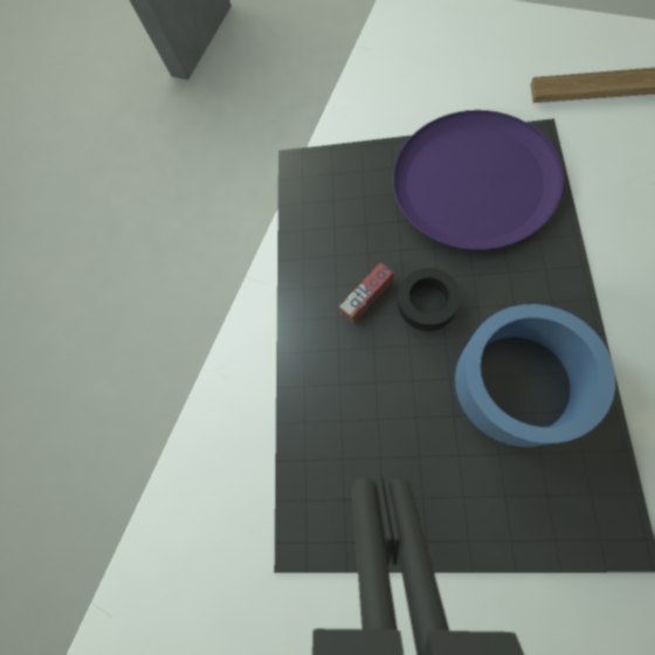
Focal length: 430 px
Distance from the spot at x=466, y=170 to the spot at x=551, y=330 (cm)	17.3
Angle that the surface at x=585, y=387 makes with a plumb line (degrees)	0
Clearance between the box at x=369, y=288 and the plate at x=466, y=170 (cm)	4.7
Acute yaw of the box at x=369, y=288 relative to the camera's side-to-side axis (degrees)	47
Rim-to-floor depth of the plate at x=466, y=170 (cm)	0.9
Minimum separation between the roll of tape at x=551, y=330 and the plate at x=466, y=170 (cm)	6.5
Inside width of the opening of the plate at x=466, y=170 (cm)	14.5
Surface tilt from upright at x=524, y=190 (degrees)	90
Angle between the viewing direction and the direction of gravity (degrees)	20
